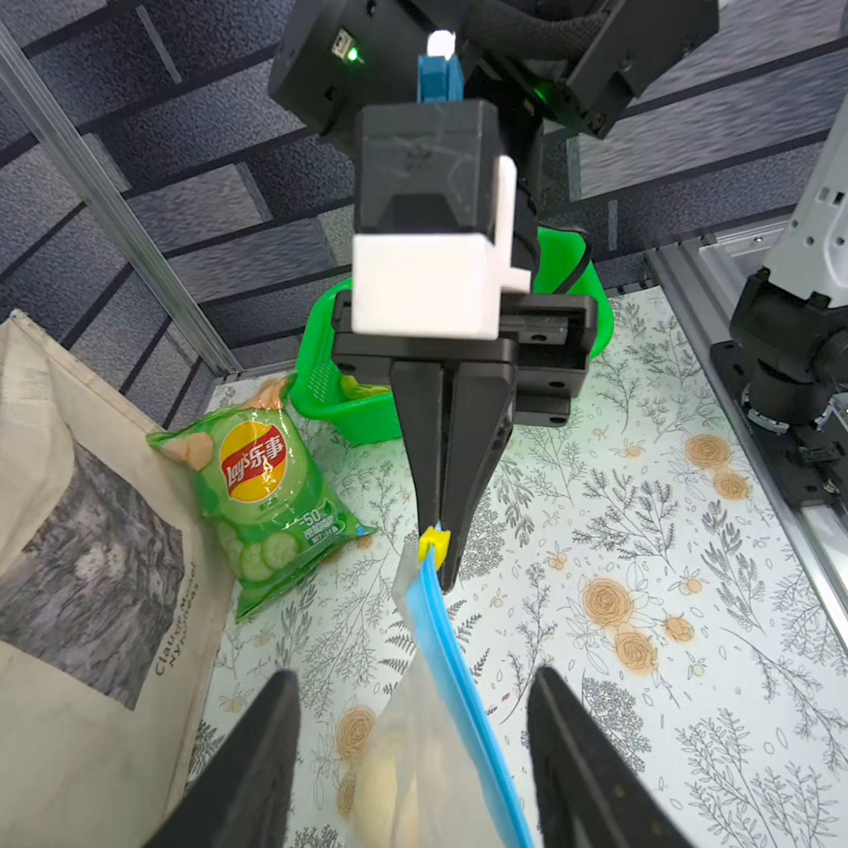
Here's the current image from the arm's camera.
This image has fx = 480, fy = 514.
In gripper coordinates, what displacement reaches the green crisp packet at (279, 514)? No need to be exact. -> 13 cm left, 21 cm down, 32 cm forward
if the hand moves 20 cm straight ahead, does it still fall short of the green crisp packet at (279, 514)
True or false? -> true
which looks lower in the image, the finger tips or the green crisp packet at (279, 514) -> the finger tips
